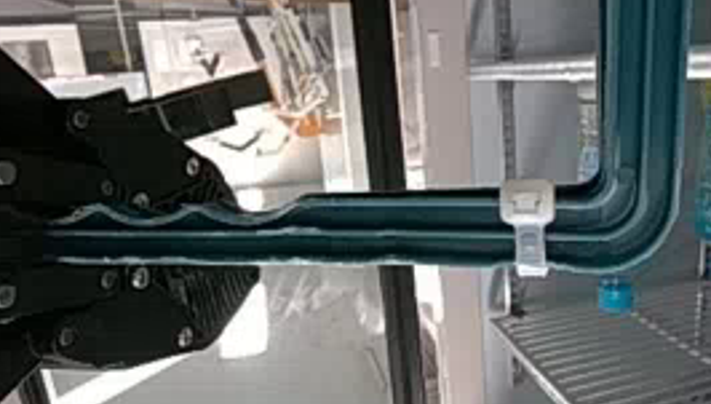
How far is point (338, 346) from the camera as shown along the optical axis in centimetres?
73.2

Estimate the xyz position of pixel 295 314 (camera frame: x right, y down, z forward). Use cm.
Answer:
(-7.3, 14.2, 74.0)

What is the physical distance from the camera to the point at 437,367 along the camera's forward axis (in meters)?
0.681

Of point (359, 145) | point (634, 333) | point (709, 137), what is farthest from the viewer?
point (359, 145)

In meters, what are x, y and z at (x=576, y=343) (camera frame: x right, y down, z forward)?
(0.233, 0.150, 0.579)

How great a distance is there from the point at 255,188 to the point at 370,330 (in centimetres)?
22.5

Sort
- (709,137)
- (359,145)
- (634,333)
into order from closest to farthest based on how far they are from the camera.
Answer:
(709,137) < (634,333) < (359,145)

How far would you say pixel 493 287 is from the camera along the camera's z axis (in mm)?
653

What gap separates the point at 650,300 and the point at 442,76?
14.66 inches

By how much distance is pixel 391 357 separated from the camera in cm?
66.8

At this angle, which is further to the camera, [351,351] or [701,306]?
[351,351]

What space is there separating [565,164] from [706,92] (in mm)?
189

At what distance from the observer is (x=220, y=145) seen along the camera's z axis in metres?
0.737

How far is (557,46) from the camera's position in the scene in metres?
0.607

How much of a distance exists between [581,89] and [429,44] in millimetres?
178

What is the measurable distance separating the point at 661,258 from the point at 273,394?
0.535 metres

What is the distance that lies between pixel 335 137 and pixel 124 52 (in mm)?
271

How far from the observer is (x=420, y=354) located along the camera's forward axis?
2.192 ft

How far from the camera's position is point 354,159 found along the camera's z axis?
701 millimetres

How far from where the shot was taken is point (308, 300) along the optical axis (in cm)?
73.4

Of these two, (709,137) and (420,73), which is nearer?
(709,137)

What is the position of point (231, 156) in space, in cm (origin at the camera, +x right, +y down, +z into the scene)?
(-14.7, -5.4, 73.8)

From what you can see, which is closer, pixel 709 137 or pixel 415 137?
pixel 709 137
